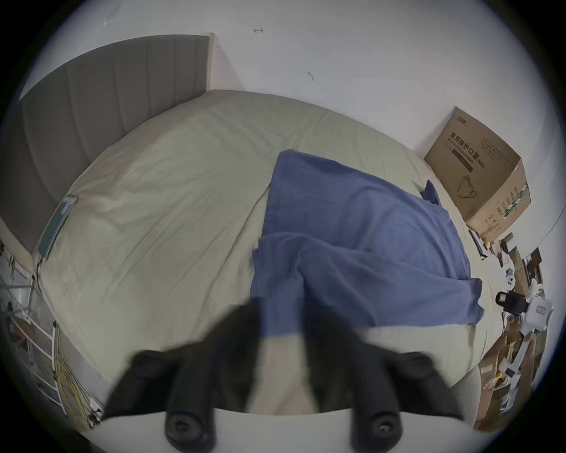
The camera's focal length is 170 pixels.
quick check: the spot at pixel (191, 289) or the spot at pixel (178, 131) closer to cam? spot at pixel (191, 289)
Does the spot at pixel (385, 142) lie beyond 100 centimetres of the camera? nope
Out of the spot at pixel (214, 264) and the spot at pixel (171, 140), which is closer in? spot at pixel (214, 264)
